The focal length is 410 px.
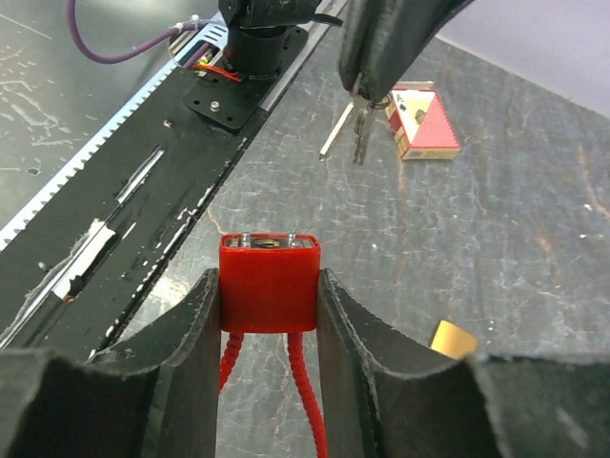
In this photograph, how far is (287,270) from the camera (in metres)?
0.132

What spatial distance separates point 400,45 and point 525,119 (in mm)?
540

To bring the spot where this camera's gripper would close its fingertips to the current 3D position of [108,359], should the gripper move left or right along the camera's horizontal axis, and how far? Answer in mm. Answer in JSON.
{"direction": "left", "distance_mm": 22}

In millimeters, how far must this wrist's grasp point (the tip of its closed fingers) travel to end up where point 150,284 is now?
226

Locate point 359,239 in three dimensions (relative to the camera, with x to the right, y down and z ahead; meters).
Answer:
(0.053, 0.010, 0.411)

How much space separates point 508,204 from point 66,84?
1.633 feet

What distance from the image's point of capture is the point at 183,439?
73 millimetres

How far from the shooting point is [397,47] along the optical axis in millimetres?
104

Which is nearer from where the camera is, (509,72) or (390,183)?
(390,183)

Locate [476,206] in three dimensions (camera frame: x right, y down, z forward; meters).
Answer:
(0.188, -0.025, 0.468)

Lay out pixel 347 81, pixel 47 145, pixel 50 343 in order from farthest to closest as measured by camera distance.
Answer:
pixel 47 145
pixel 50 343
pixel 347 81

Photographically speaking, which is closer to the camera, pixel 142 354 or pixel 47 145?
pixel 142 354

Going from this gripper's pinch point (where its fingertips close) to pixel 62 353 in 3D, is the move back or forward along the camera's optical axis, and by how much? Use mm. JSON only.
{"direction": "forward", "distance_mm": 148}

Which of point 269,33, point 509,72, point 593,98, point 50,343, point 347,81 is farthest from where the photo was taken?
point 593,98

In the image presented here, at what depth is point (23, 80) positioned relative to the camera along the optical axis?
39.8 cm

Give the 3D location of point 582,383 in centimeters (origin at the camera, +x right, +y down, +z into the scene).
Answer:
(2.2, 1.2, 3.4)

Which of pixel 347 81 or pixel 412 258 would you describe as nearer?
pixel 347 81

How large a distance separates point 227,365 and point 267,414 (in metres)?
0.200

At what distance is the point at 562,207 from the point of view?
0.499 m

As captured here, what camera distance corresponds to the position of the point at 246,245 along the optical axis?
134 mm

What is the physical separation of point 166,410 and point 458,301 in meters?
0.384

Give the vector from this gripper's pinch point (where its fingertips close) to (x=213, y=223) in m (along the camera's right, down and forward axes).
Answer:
(-0.073, -0.022, 0.230)

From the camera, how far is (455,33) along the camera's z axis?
0.626 metres

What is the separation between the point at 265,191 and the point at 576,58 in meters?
0.533

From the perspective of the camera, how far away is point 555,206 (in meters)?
0.498

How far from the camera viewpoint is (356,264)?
396 mm

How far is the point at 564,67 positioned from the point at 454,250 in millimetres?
413
